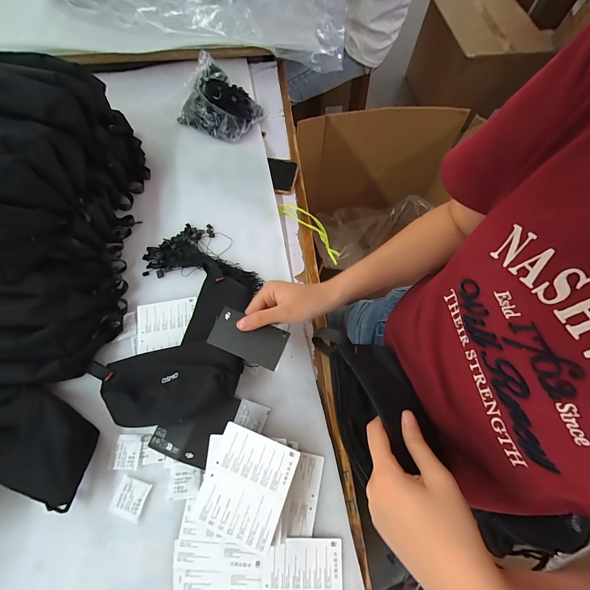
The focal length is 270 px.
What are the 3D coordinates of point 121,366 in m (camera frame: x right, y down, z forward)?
(-0.240, 0.098, 0.377)

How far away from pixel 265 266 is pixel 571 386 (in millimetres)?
381

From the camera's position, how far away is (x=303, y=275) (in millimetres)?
462

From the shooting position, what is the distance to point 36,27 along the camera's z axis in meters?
0.646

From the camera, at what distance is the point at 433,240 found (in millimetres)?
355

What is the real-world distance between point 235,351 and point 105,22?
827mm

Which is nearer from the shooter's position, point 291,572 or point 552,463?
point 552,463

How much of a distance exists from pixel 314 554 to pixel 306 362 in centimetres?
21.8

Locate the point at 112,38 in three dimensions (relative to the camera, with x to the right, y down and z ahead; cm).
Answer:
(-42.9, -60.2, 64.3)

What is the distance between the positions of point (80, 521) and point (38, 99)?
1.797ft

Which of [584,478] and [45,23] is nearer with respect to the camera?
[584,478]

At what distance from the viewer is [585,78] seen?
0.170 meters

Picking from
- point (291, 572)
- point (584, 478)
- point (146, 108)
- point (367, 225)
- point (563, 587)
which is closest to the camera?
point (584, 478)

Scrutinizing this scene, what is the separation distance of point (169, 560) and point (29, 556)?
167 millimetres

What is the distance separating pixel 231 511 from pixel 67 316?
32.0 centimetres

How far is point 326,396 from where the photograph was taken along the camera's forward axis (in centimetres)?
38.6

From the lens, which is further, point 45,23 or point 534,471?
point 45,23

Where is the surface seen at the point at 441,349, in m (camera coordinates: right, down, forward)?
(0.162, 0.060, 0.302)

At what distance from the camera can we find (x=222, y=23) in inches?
22.61

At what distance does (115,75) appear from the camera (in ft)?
2.111

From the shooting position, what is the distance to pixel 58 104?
38.1 centimetres

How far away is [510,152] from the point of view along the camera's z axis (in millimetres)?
229

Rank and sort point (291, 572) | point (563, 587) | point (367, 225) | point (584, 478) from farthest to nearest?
point (367, 225), point (291, 572), point (563, 587), point (584, 478)
